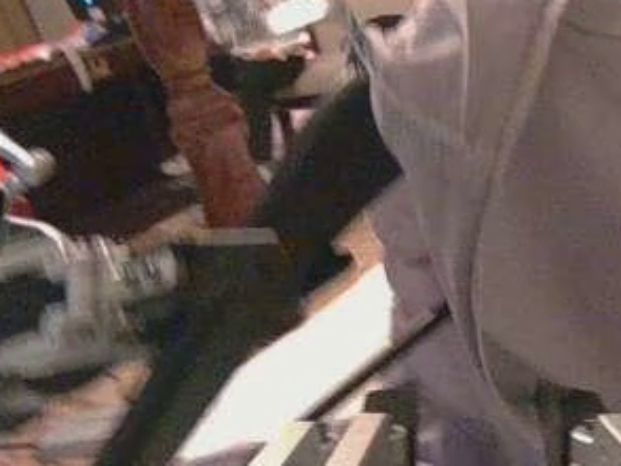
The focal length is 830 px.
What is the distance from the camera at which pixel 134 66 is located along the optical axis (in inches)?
145.53

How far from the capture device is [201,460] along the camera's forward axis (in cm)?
70.0

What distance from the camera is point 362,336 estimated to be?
32.57 inches

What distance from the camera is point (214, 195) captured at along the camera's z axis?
105.3 cm

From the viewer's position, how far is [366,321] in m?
0.86

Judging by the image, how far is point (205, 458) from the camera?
2.312 ft

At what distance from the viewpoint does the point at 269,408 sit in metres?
0.76

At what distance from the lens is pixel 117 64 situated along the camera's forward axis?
3.60 meters

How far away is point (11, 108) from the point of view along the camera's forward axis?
3280mm
